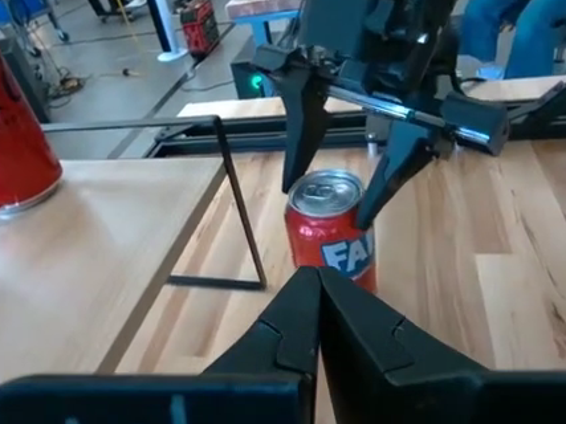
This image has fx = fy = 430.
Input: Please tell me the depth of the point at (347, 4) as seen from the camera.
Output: Roughly 23.3 centimetres from the viewpoint.
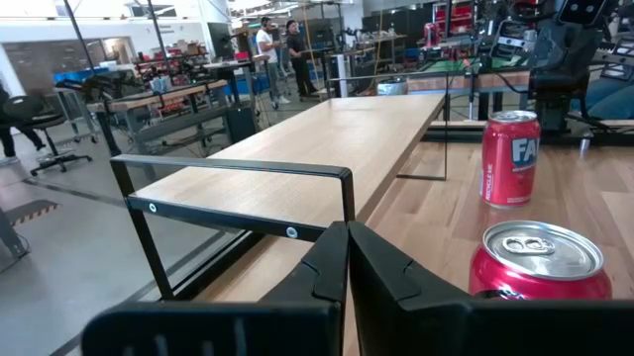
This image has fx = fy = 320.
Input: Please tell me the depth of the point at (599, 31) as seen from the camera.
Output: Roughly 44.1 centimetres from the viewpoint.
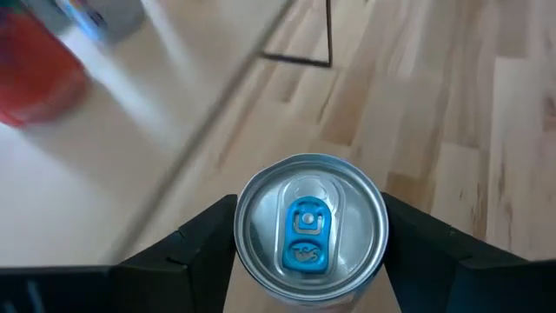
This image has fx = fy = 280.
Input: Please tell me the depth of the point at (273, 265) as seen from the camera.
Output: Roughly 8.4 centimetres from the viewpoint.
